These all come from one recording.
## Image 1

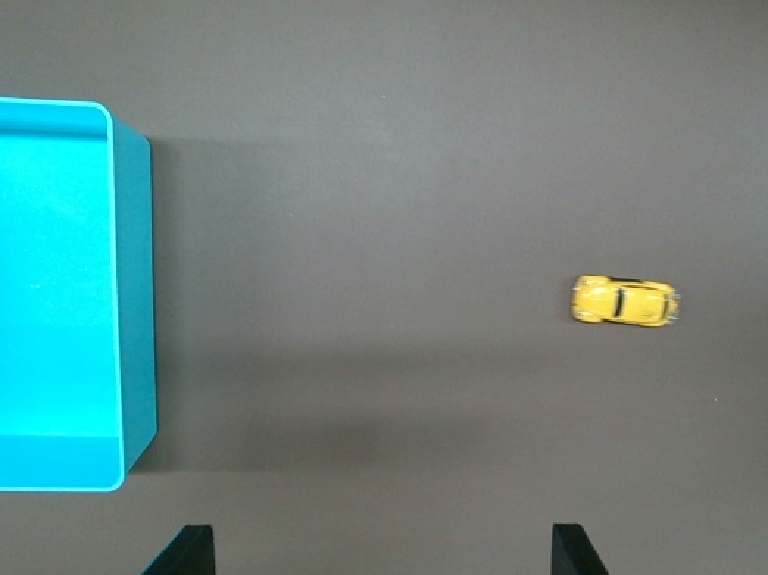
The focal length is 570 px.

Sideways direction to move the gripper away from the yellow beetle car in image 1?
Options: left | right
left
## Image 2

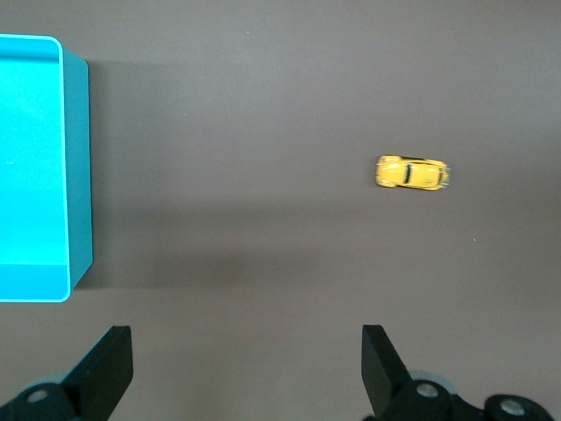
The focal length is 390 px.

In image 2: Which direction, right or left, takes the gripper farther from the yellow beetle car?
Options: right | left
left
